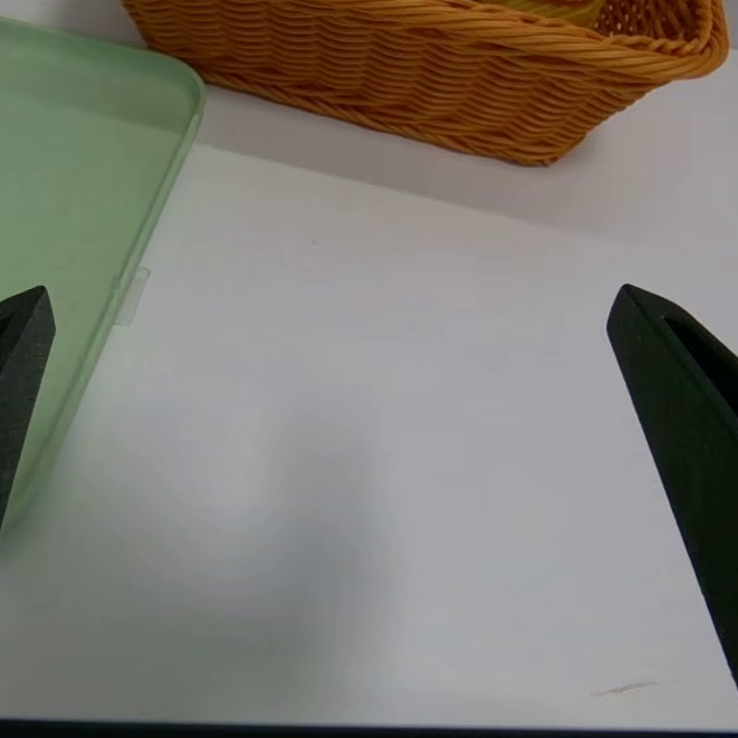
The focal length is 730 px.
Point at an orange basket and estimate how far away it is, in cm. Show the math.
Location: (372, 47)
Edges: (156, 49), (727, 49)
Span in the image = 727 - 156 = 571 px
Real span: about 25.7 cm
Depth = focal length * real span / span in the image = 730 * 25.7 / 571 = 32.9 cm
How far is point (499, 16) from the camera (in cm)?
28.5
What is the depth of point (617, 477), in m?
0.271
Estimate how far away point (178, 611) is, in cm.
22.6
